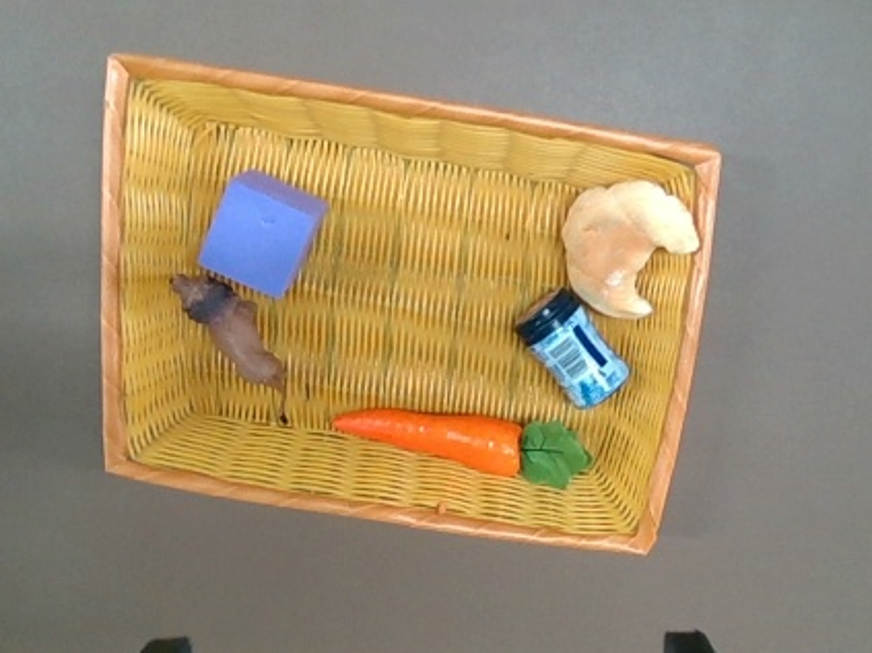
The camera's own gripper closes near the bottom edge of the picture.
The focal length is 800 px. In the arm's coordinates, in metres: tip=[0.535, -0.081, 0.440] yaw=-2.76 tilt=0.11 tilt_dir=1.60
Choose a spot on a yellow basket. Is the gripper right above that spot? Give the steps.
Yellow basket: at (450, 196)
Going straight down, the gripper lands at: (486, 308)
Gap right in the picture ~ -0.025 m
Gap up in the picture ~ 0.081 m
Picture right, in the arm's axes = (cos(yaw), sin(yaw)) = (cos(-2.76), sin(-2.76)) = (-0.928, -0.372)
Picture up, in the arm's axes = (-sin(yaw), cos(yaw)) = (0.372, -0.928)
Move = gap right * picture right + gap up * picture up = -0.025 * (-0.928, -0.372) + 0.081 * (0.372, -0.928) = (0.053, -0.066) m
Target = tip + move = (0.535, -0.081) + (0.053, -0.066) = (0.588, -0.147) m
Length of the move = sqrt(0.053**2 + (-0.066)**2) = 0.085 m
Lined up (within 0.02 m)? 0.085 >= 0.02, so no
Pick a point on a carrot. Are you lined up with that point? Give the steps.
Carrot: at (495, 445)
Going straight down, the gripper lands at: (486, 308)
Gap right in the picture ~ 0.007 m
Gap up in the picture ~ -0.095 m
Picture right, in the arm's axes = (cos(yaw), sin(yaw)) = (cos(-2.76), sin(-2.76)) = (-0.928, -0.372)
Picture up, in the arm's axes = (-sin(yaw), cos(yaw)) = (0.372, -0.928)
Move = gap right * picture right + gap up * picture up = 0.007 * (-0.928, -0.372) + (-0.095) * (0.372, -0.928) = (-0.042, 0.086) m
Target = tip + move = (0.535, -0.081) + (-0.042, 0.086) = (0.493, 0.005) m
Length of the move = sqrt((-0.042)**2 + 0.086**2) = 0.096 m
Lined up (within 0.02 m)? 0.096 >= 0.02, so no
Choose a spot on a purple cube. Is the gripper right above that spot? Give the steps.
Purple cube: at (266, 219)
Going straight down, the gripper lands at: (486, 308)
Gap right in the picture ~ -0.139 m
Gap up in the picture ~ 0.070 m
Picture right, in the arm's axes = (cos(yaw), sin(yaw)) = (cos(-2.76), sin(-2.76)) = (-0.928, -0.372)
Picture up, in the arm's axes = (-sin(yaw), cos(yaw)) = (0.372, -0.928)
Move = gap right * picture right + gap up * picture up = -0.139 * (-0.928, -0.372) + 0.070 * (0.372, -0.928) = (0.155, -0.013) m
Target = tip + move = (0.535, -0.081) + (0.155, -0.013) = (0.690, -0.094) m
Length of the move = sqrt(0.155**2 + (-0.013)**2) = 0.156 m
Lined up (within 0.02 m)? 0.156 >= 0.02, so no
